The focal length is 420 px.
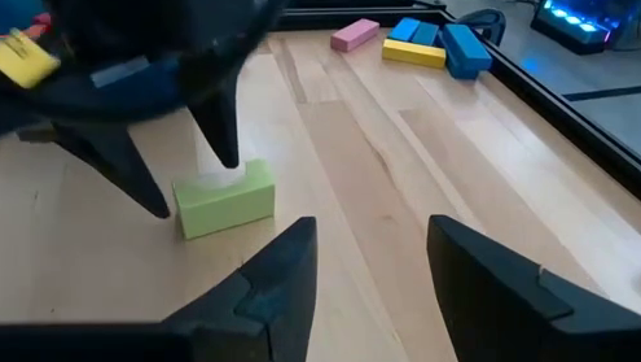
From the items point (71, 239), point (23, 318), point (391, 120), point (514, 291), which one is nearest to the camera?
point (514, 291)

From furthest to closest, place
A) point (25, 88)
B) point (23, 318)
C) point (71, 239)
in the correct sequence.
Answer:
point (71, 239)
point (23, 318)
point (25, 88)

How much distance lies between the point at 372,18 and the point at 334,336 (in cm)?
43.3

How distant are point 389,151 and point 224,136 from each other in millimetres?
148

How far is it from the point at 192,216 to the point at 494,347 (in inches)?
8.36

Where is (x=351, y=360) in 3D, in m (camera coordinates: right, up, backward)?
(0.016, -0.092, -0.219)

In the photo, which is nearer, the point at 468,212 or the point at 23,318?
the point at 23,318

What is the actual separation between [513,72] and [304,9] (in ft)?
0.872

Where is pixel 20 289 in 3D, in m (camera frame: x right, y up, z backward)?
(-0.165, -0.060, -0.234)

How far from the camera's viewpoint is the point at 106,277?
0.244m

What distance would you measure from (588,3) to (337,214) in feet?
10.025

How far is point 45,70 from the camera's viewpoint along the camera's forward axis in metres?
0.161

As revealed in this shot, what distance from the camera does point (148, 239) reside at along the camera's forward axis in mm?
266

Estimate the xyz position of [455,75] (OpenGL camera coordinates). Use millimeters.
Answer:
(150, 117, -459)

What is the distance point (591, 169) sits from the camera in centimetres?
35.5

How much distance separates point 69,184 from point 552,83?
8.233ft

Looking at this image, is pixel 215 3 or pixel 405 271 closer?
pixel 215 3

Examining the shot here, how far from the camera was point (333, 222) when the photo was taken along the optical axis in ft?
0.945

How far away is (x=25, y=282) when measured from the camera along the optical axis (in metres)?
0.238

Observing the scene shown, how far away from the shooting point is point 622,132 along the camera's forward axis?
1.936 metres

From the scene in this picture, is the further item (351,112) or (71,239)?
(351,112)

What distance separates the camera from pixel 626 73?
2.443 metres

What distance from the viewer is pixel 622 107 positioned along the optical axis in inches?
83.69
